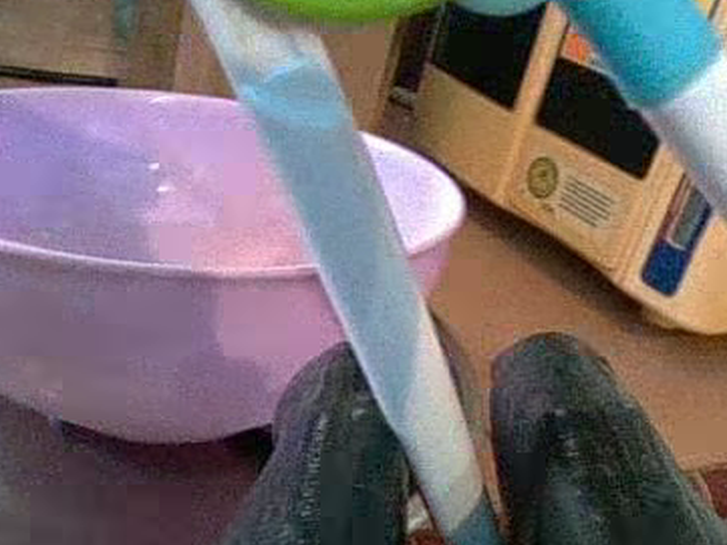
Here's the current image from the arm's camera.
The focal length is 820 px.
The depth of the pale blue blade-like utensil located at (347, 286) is 6.5 centimeters.
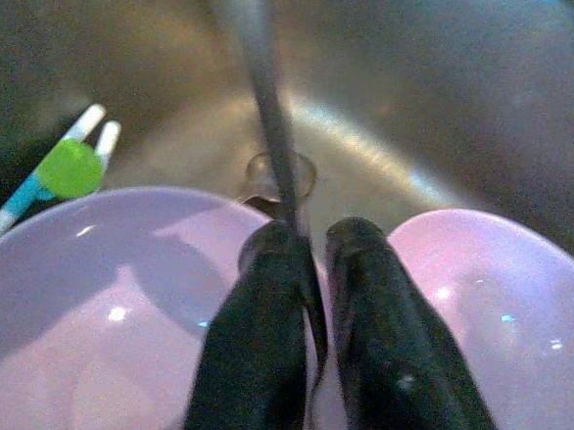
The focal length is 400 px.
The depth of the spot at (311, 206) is 25.7 centimeters.
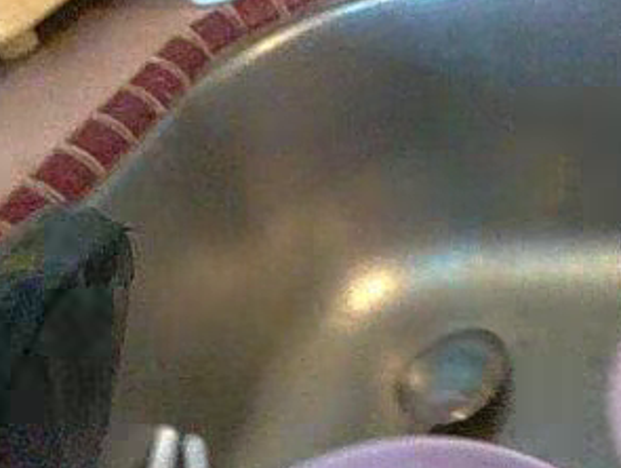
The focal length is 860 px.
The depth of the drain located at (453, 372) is 34.5 centimeters.
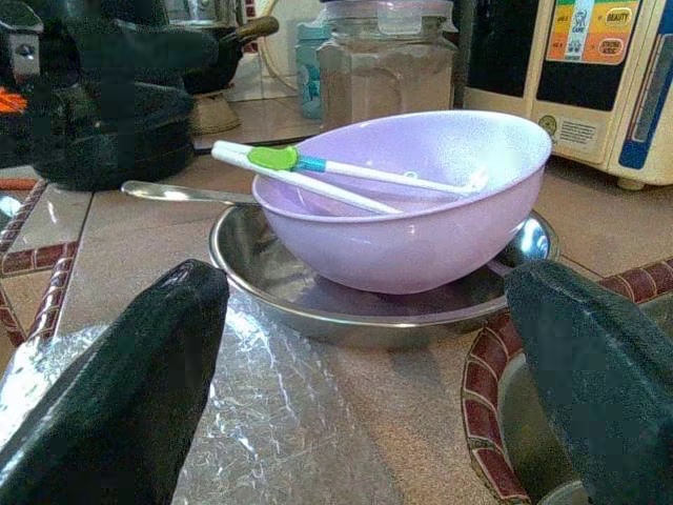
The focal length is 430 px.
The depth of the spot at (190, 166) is 44.5 centimeters.
